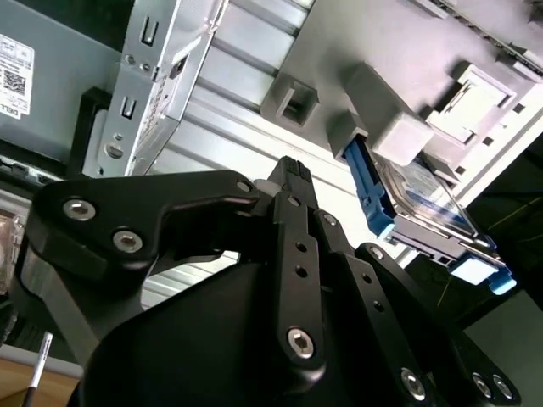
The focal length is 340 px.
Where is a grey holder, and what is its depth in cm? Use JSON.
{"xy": [385, 127], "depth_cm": 19.7}
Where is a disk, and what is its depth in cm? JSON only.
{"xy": [422, 196], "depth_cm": 25.9}
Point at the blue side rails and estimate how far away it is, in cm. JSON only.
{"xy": [367, 183], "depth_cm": 25.5}
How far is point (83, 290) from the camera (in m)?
0.068
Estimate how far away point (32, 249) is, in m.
0.071
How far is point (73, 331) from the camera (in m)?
0.066
